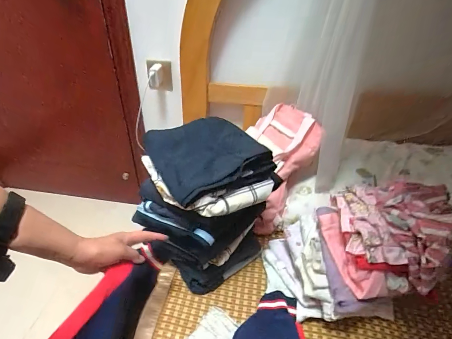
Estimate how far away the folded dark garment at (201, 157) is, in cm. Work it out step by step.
Edges: (167, 188), (271, 151)
Real size ≈ 21.3 cm
Apparent size = sqrt((271 - 167)^2 + (188 - 151)^2) = 110 px
Focal length ≈ 280 px
Distance = focal length * real size / apparent size = 280 * 21.3 / 110 = 54.2 cm
